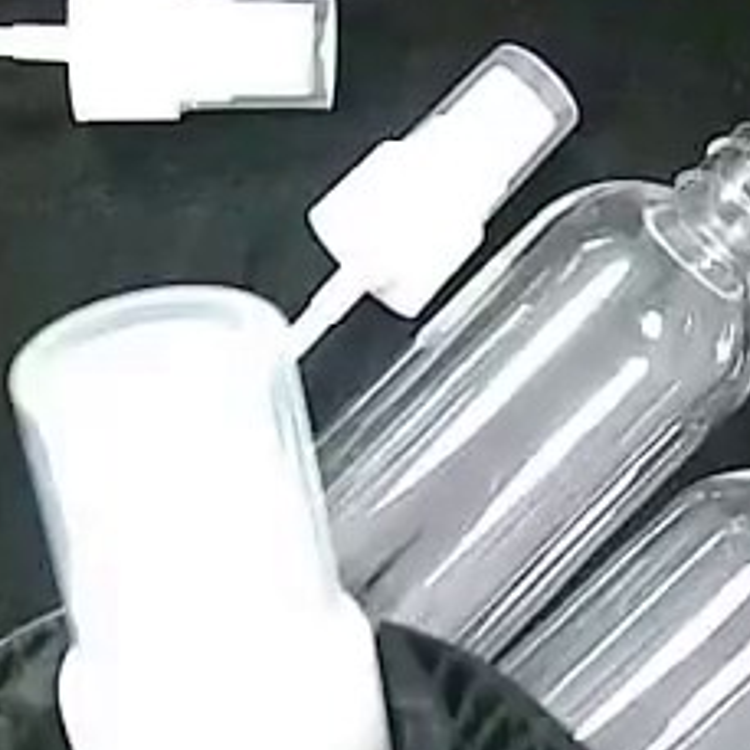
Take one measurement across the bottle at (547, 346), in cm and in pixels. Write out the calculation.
Actual size ≈ 4.1 cm
Opposite edges: (477, 278), (673, 466)
Size in pixels = sqrt((673 - 477)^2 + (466 - 278)^2) = 272 px
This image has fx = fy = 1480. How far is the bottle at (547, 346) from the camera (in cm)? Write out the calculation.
Distance from the camera = focal length * actual size / size in pixels = 1480 * 4.1 / 272 = 22.3 cm
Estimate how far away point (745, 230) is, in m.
0.213
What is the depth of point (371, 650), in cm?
12.8
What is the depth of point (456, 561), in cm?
22.3
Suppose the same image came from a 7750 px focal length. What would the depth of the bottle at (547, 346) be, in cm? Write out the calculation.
Distance from the camera = focal length * actual size / size in pixels = 7750 * 4.1 / 272 = 116.8 cm
